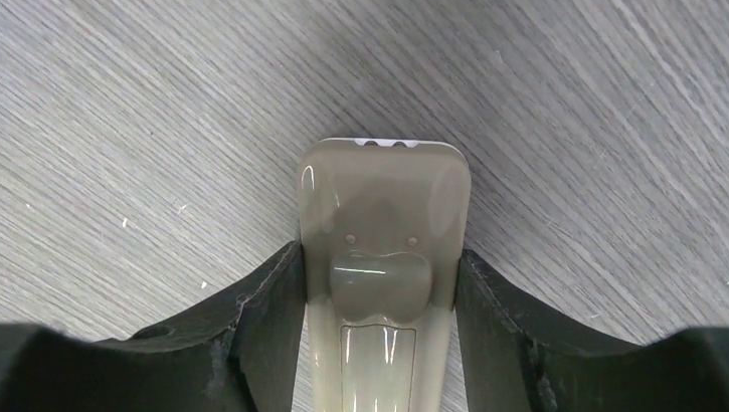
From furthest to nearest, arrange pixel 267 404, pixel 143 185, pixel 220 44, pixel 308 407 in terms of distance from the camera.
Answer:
pixel 308 407, pixel 143 185, pixel 220 44, pixel 267 404

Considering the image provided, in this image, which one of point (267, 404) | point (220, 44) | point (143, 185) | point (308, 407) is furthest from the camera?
point (308, 407)

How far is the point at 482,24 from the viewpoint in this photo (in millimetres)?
115

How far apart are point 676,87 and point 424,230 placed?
8.2cm

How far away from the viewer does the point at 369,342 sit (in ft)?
0.451

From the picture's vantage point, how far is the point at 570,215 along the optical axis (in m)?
0.139

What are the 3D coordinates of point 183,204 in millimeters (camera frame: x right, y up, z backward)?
(-61, 0, -150)

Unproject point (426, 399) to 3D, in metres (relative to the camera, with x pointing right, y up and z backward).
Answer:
(0.022, -0.068, -0.150)

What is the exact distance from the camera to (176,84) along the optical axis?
0.430ft

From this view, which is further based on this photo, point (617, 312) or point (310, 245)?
point (617, 312)

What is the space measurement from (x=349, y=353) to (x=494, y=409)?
0.191 feet

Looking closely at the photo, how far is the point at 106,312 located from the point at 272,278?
10.5 centimetres

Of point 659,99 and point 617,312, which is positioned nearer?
point 659,99

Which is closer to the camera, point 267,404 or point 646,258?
point 267,404

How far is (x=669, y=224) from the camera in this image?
0.137m

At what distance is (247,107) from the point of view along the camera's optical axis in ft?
0.433

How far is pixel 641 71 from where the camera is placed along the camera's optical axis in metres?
0.116

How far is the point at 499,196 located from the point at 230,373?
9.6 cm

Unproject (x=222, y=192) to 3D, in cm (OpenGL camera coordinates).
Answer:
(-4.6, 0.4, -14.6)

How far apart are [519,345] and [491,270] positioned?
0.043 meters

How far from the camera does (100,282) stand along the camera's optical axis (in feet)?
0.555

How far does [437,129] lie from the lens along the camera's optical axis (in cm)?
13.0

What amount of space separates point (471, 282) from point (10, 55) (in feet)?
0.483
